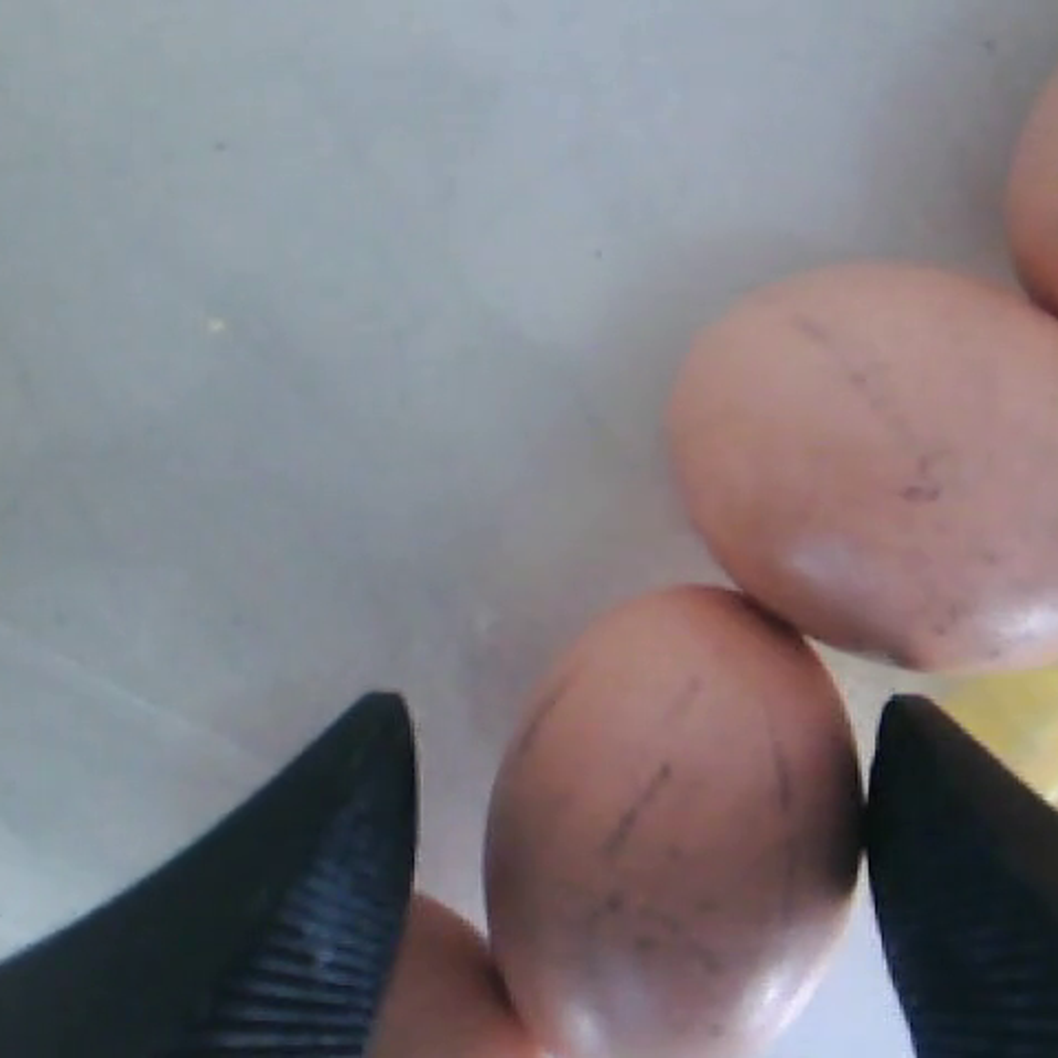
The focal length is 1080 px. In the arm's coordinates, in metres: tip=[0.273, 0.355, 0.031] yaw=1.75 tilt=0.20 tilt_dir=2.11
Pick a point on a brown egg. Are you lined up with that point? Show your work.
Brown egg: pixel (677, 810)
Spot straight below the gripper: (646, 771)
Gap right in the image ≈ 0.000 m
Gap up in the image ≈ 0.006 m (measured parallel to the ground, though from here the point appears below the landing spot)
Image right, in the arm's axes = (cos(yaw), sin(yaw)) = (cos(1.75), sin(1.75)) = (-0.178, 0.984)
Image up, in the arm's axes = (-sin(yaw), cos(yaw)) = (-0.984, -0.178)
Move = gap right × image right + gap up × image up = 0.000 × (-0.178, 0.984) + 0.006 × (-0.984, -0.178) = (-0.006, -0.001) m
Goal = tip + move = (0.273, 0.355) + (-0.006, -0.001) = (0.267, 0.354) m
Distance to move = √((-0.006)² + (-0.001)²) = 0.006 m
Lined up (within 0.02 m)? 0.006 < 0.02, so yes
